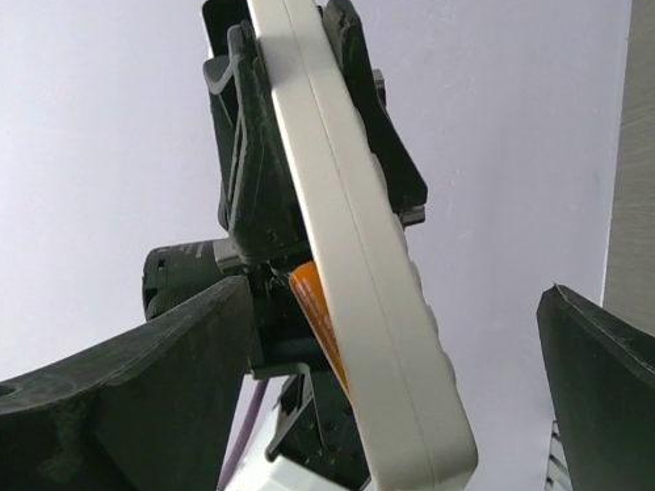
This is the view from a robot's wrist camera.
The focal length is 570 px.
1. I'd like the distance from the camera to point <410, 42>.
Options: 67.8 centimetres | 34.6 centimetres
67.8 centimetres
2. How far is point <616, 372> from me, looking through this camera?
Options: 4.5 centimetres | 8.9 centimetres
8.9 centimetres
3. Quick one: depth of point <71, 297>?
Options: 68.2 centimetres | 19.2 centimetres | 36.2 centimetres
68.2 centimetres
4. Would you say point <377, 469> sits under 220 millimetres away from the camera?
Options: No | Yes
Yes
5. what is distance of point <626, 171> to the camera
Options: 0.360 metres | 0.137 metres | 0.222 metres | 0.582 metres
0.582 metres
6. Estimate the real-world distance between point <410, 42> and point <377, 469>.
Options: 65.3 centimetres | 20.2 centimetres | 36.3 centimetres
65.3 centimetres
